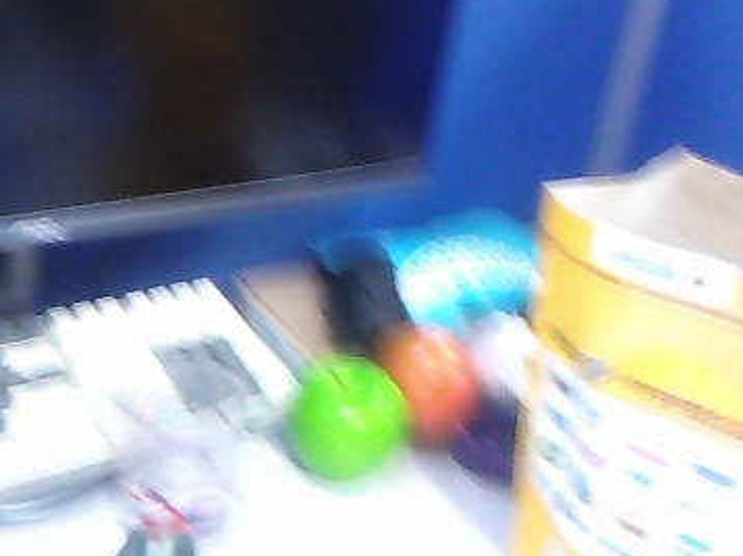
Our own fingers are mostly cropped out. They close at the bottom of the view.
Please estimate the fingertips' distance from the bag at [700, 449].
37.2 cm

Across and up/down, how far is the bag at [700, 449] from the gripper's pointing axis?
19.7 cm right, 21.7 cm down

